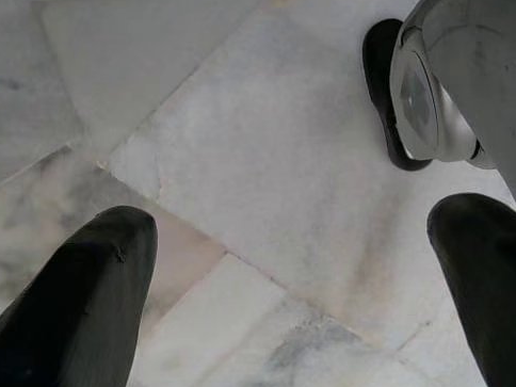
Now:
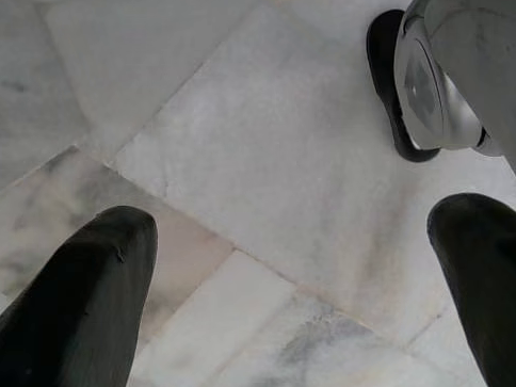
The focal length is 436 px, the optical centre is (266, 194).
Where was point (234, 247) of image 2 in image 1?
[225, 251]
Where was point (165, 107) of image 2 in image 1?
[160, 109]
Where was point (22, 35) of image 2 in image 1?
[18, 33]
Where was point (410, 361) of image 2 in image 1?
[399, 368]
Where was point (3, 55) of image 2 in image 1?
out of view
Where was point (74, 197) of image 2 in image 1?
[65, 197]
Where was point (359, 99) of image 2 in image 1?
[354, 106]
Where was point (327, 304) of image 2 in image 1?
[317, 309]
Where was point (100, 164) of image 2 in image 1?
[93, 165]
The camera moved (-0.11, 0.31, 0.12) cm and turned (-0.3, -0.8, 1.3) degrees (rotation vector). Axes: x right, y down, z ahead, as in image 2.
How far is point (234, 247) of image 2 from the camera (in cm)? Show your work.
Match in image 1: (225, 251)
Lens distortion: small
With the camera's turn undone = (225, 251) rotated by (0.3, 0.8, -1.3) degrees = (232, 249)
Shift in x = 232 − 234 = -2 px, too small to triangulate
Estimated depth ≈ 64.4 cm
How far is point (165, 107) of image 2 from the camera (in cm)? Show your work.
Match in image 1: (160, 109)
Lens distortion: small
With the camera's turn undone = (160, 109) rotated by (0.3, 0.8, -1.3) degrees = (164, 109)
Shift in y = 109 − 107 = 2 px, too small to triangulate
Estimated depth ≈ 60.8 cm
